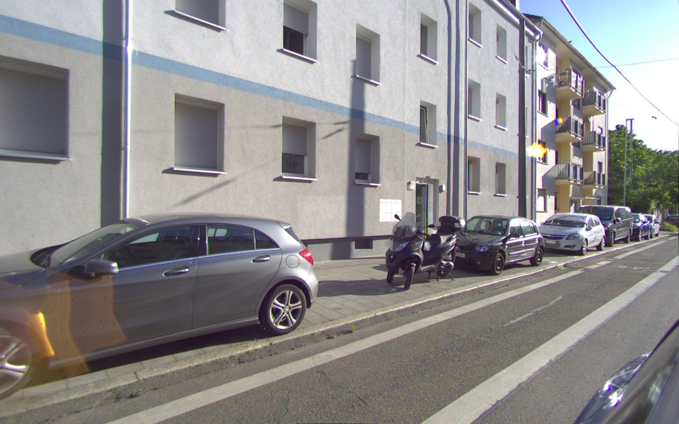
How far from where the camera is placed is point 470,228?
9.72 metres

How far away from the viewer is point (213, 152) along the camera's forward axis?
7.92 metres

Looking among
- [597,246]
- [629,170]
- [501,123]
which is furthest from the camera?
[629,170]

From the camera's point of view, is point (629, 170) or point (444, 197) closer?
point (444, 197)

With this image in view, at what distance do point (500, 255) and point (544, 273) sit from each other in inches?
61.4

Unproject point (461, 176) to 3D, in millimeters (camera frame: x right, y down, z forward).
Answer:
(5059, -1212, 14048)

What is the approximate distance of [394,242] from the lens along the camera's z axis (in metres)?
7.06

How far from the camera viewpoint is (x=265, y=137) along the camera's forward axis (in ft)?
27.4

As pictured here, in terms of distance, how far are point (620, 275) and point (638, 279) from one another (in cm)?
78

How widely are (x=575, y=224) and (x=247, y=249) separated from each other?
13.5 m

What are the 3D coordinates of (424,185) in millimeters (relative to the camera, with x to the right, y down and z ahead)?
(3438, -847, 13532)

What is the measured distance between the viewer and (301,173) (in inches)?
377

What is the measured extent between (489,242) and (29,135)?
950cm

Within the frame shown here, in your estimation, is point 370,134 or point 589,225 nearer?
point 370,134

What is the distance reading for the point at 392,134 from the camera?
11344mm

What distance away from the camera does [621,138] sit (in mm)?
35489

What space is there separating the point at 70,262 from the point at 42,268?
0.20m

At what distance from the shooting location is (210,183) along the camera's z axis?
7507mm

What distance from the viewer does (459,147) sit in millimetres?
13974

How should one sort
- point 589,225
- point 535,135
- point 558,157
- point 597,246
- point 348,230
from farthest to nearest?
point 558,157, point 535,135, point 597,246, point 589,225, point 348,230

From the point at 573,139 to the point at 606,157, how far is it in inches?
335

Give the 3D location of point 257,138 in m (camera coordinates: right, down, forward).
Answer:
(-1.82, -1.57, 8.22)

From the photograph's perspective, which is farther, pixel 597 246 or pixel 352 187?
pixel 597 246
